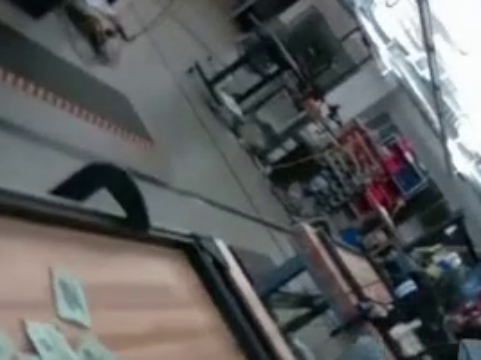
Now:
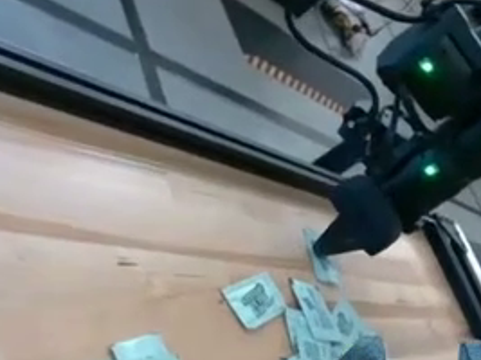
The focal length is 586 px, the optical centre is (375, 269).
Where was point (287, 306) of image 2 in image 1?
[19, 353]
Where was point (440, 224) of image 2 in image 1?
[199, 243]
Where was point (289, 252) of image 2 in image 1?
[20, 293]
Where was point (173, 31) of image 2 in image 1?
out of view
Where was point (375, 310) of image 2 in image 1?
[129, 341]
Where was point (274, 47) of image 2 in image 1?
[10, 52]
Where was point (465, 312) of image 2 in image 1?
[232, 328]
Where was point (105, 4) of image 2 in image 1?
out of view
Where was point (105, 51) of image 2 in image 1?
out of view
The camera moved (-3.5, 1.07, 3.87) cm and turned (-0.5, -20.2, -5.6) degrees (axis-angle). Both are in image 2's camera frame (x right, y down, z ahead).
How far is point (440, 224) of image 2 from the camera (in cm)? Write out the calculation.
Same point in image 1: (199, 243)
Lens distortion: small
With the camera's turn undone = (199, 243) rotated by (0.5, 20.2, 5.6) degrees = (414, 233)
Parallax in x = 414 − 440 = -26 px
Pixels from centre = 414 − 375 = 39 px
Depth = (focal length × move right − pixels from centre × move ahead) ÷ parallax = (586 × (-3.5) − 39 × 3.87) ÷ (-26) = (-2051 − 150.93) ÷ (-26) = -2201.93 ÷ (-26) = 84.7 cm
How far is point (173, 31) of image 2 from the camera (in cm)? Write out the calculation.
Same point in image 1: out of view, so can't triangulate
Estimated depth ≈ 238.6 cm
